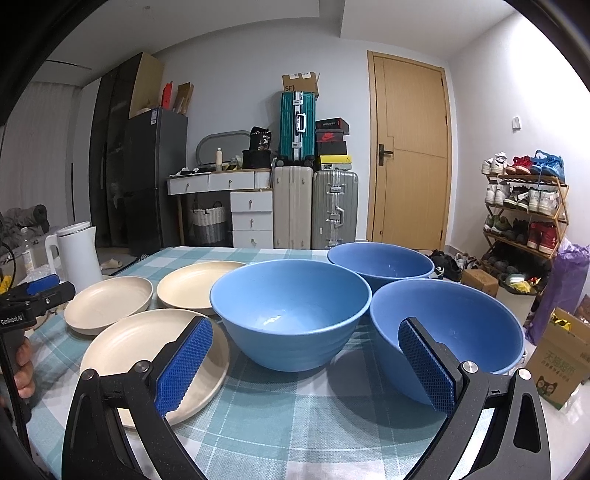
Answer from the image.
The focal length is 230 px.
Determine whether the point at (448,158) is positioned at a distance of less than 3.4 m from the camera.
Yes
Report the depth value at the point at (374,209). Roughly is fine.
252 cm
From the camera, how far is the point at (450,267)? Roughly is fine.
172 cm
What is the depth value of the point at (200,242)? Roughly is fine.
215 cm
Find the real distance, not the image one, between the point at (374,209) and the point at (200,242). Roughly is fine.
197 cm
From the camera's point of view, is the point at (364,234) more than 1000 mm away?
Yes
